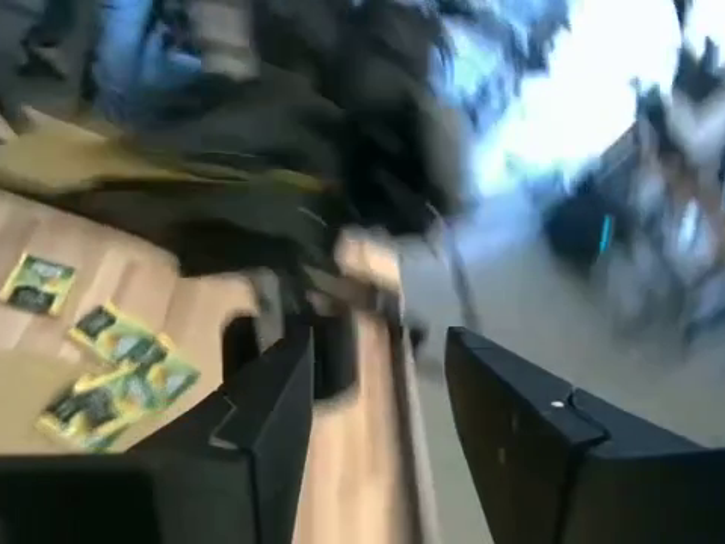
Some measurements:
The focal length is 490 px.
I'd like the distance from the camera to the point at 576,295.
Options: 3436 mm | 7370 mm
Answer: 3436 mm
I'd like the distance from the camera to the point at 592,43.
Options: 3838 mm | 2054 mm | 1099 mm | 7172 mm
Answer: 3838 mm
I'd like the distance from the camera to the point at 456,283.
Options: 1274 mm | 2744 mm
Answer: 2744 mm
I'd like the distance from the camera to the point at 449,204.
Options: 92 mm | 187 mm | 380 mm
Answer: 187 mm
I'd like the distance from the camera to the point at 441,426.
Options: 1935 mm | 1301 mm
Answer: 1935 mm
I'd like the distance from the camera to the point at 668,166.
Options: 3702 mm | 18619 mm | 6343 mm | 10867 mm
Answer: 3702 mm
